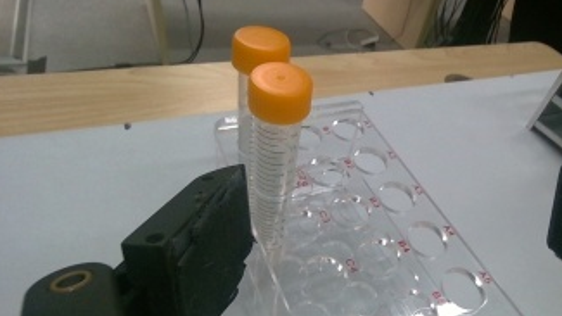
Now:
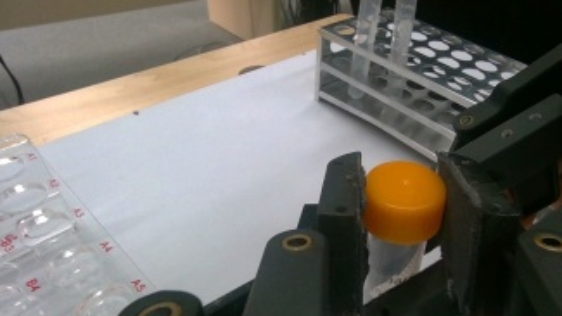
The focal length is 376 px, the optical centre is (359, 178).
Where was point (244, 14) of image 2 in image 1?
[400, 11]
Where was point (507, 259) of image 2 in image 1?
on the gripper
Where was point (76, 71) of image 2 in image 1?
[242, 26]
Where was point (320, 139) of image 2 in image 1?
[536, 168]
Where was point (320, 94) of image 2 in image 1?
[536, 123]
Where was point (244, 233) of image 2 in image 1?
[473, 241]
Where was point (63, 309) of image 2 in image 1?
[430, 277]
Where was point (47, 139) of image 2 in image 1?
hidden
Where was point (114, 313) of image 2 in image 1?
[470, 296]
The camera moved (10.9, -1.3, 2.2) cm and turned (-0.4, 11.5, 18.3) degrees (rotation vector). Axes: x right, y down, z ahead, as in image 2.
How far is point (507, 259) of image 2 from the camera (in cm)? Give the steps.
Match in image 1: it moves with the camera, so can't triangulate
Estimated depth ≈ 7.4 cm
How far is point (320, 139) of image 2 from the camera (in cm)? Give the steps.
Match in image 1: (536, 168)
Lens distortion: small
Without the rotation = (536, 168) rotated by (0.4, -11.5, -18.3) degrees = (441, 126)
Parallax in x = 441 - 320 = 121 px
Pixels from centre = 441 - 359 = 82 px
Depth = (focal length * move right - pixels from centre * move ahead) / parallax = (376 * 10.9 - 82 * 2.2) / 121 = (4098.4 - 180.4) / 121 = 3918 / 121 = 32.4 cm
